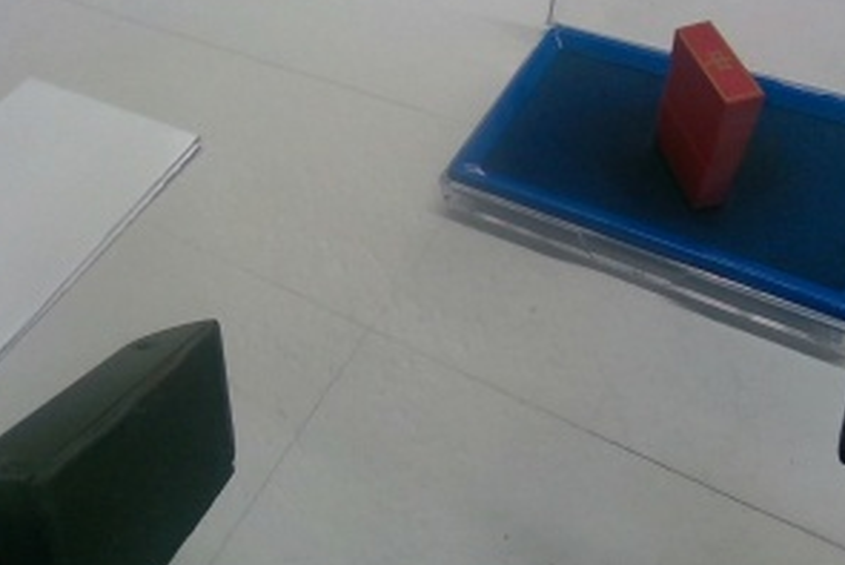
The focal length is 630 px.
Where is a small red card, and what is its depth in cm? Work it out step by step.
Location: (711, 101)
Edges: (692, 204), (724, 40)
Size in pixels = sqrt((724 - 692)^2 + (204 - 40)^2) = 167 px
True size: about 4.6 cm
Distance = focal length * true size / size in pixels = 630 * 4.6 / 167 = 17.4 cm
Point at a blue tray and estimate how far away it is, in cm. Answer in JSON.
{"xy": [559, 156], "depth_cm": 20.9}
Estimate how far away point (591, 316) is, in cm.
19.3
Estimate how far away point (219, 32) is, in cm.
28.8
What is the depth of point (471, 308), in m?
0.199
